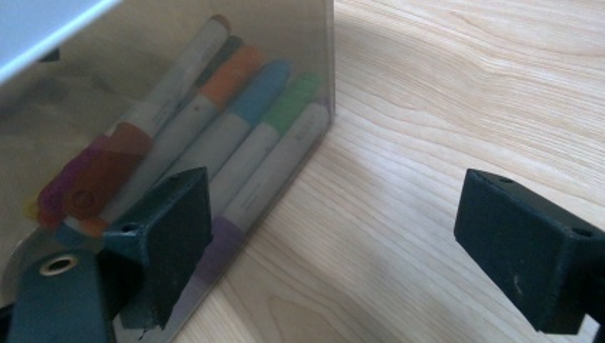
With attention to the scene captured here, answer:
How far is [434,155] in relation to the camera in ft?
0.53

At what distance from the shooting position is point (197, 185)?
0.09 meters

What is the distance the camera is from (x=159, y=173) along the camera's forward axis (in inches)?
3.47

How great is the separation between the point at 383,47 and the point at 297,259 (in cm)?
15.9

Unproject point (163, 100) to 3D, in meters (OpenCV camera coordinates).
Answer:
(-0.043, -0.022, 0.096)

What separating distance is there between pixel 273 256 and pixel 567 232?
11.4 centimetres

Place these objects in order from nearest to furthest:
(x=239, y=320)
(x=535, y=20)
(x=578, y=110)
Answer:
1. (x=239, y=320)
2. (x=578, y=110)
3. (x=535, y=20)

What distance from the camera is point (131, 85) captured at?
87 mm

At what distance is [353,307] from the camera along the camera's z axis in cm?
12.9

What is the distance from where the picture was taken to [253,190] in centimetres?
14.7

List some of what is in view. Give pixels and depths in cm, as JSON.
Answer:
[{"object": "box", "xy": [177, 92], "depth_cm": 9.9}]

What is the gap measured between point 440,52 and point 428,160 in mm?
90

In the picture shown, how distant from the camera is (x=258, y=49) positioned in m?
0.10

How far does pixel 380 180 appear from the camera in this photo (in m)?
0.16

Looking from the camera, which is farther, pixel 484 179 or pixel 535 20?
pixel 535 20

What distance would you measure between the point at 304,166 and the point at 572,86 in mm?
153

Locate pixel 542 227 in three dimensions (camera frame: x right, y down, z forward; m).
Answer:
(0.051, 0.012, 0.066)

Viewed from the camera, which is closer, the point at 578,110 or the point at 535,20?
the point at 578,110
